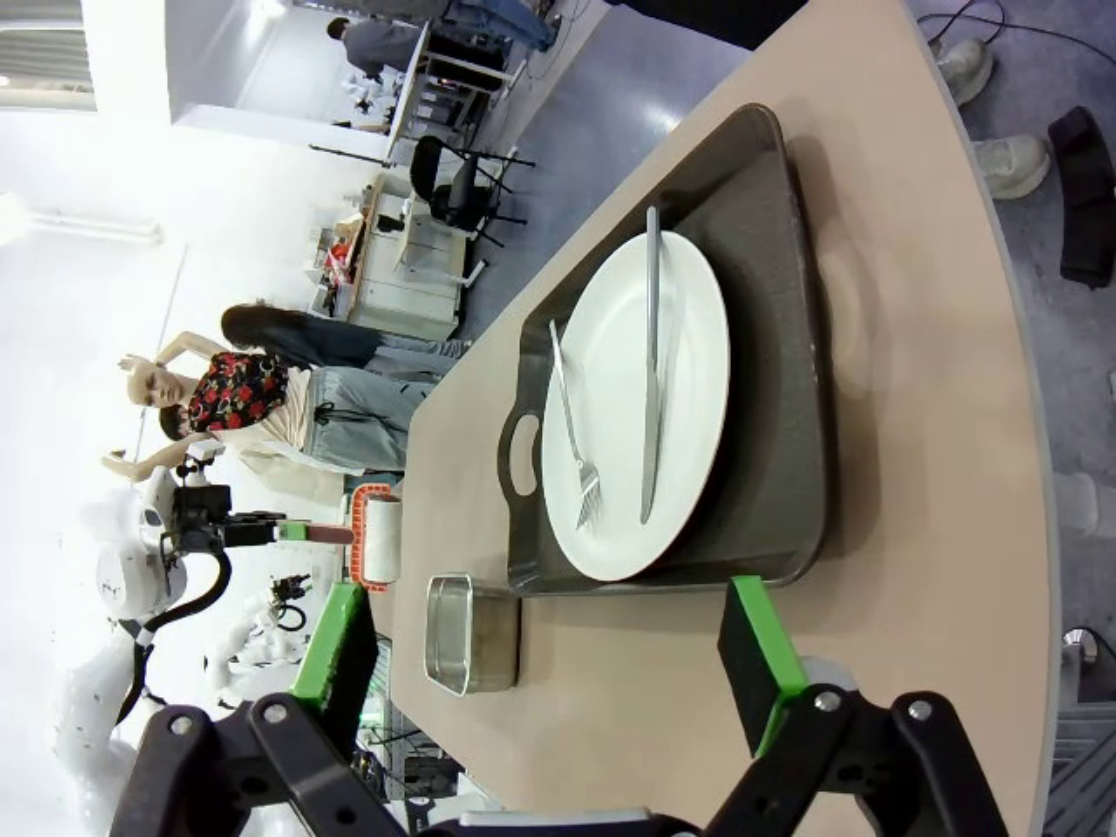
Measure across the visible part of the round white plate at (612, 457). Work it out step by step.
Real span ~ 26.0 cm
Edge pixels: (620, 579), (653, 211)
Apparent span = sqrt((653 - 620)**2 + (579 - 211)**2) = 369 px
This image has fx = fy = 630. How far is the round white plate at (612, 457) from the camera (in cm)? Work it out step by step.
Depth = focal length * real span / apparent span = 630 * 26.0 / 369 = 44.4 cm
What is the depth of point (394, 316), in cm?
455.8
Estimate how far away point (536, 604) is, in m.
0.597
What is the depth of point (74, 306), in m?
4.115
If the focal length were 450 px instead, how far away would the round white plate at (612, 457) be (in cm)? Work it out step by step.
Depth = focal length * real span / apparent span = 450 * 26.0 / 369 = 31.7 cm
